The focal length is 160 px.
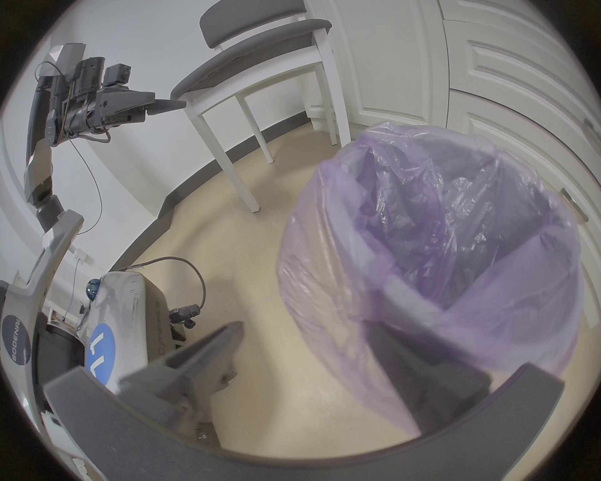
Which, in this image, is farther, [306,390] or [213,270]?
[213,270]

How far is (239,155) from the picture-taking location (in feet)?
3.261

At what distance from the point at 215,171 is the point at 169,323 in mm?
1045

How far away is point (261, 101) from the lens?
0.835m

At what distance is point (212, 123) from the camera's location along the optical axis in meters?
0.788

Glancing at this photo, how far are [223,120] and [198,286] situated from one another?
0.980 meters

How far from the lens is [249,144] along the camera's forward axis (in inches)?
38.69

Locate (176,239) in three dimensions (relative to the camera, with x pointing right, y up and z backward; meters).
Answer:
(-0.605, 0.007, -0.672)

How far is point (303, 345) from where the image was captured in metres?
0.272

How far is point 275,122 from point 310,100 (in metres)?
0.344

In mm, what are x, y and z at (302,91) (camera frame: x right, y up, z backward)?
(15, 825, -700)

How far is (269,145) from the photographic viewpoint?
97.7cm

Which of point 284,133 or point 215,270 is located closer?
point 215,270

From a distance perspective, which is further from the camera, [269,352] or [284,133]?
[284,133]

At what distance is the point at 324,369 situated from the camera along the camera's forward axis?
237mm

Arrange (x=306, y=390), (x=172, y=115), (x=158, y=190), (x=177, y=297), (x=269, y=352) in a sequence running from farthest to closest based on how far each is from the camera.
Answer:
1. (x=158, y=190)
2. (x=172, y=115)
3. (x=177, y=297)
4. (x=269, y=352)
5. (x=306, y=390)

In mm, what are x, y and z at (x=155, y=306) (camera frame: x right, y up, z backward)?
(-222, -100, -187)

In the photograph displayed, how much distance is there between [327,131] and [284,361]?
104.4 cm

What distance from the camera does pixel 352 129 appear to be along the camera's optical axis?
642mm

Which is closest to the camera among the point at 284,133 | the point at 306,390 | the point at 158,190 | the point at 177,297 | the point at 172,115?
the point at 306,390

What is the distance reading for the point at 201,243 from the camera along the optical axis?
568 mm

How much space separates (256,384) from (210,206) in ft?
2.449

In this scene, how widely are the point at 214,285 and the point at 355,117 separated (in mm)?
819
